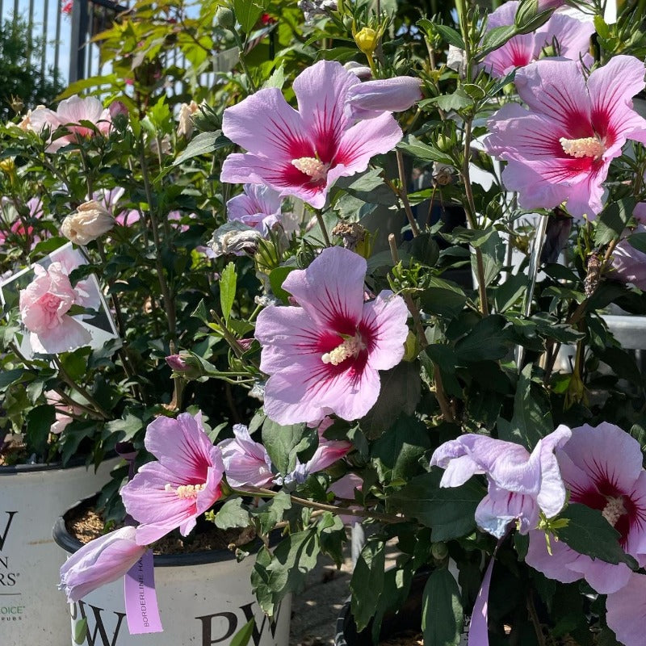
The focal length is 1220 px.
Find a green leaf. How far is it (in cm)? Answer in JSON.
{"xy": [438, 505], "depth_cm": 73.1}
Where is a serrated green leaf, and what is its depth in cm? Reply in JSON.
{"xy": [228, 289], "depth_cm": 76.8}
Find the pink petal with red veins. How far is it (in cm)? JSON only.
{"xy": [324, 104], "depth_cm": 73.0}
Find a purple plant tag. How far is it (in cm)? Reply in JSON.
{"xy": [141, 597], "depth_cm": 85.5}
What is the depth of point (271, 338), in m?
0.721
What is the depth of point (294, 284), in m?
0.709
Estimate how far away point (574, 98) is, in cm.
71.1
